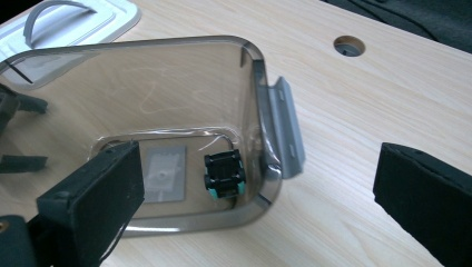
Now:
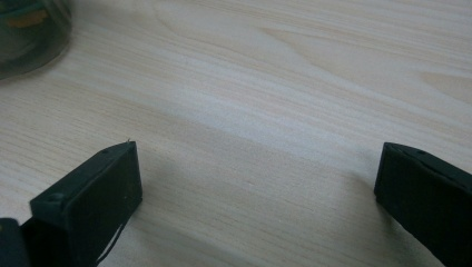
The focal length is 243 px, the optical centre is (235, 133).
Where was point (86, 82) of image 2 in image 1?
[251, 234]
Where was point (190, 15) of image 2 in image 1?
[305, 200]
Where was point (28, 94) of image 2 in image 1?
[225, 234]
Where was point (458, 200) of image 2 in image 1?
on the gripper
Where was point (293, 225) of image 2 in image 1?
out of view
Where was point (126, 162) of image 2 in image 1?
on the gripper
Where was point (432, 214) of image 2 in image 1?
on the gripper
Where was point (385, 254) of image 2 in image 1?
out of view
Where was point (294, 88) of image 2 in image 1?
out of view
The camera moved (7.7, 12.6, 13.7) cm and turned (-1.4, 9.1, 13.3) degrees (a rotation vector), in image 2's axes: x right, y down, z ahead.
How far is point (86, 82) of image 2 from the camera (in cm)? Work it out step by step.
Same point in image 1: (251, 234)
Lens distortion: small
With the camera's turn undone = (251, 234) rotated by (1.4, -9.1, -13.3) degrees = (235, 225)
Disparity in x = 235 − 86 = 149 px
Pixels from centre = 235 − 235 = 0 px
Depth = (focal length × move right − pixels from centre × move ahead) ÷ disparity = (243 × 7.7 − 0 × 13.7) ÷ 149 = (1871.1 − 0) ÷ 149 = 1871.1 ÷ 149 = 12.6 cm
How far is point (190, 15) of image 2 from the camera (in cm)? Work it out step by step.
Same point in image 1: (305, 200)
Lens distortion: small
With the camera's turn undone = (305, 200) rotated by (1.4, -9.1, -13.3) degrees = (277, 179)
Disparity in y = 179 − 15 = 164 px
Pixels from centre = 179 − 133 = 46 px
Depth = (focal length × move down − pixels from centre × move ahead) ÷ disparity = (243 × 12.6 − 46 × 13.7) ÷ 164 = (3061.8 − 630.2) ÷ 164 = 2431.6 ÷ 164 = 14.8 cm
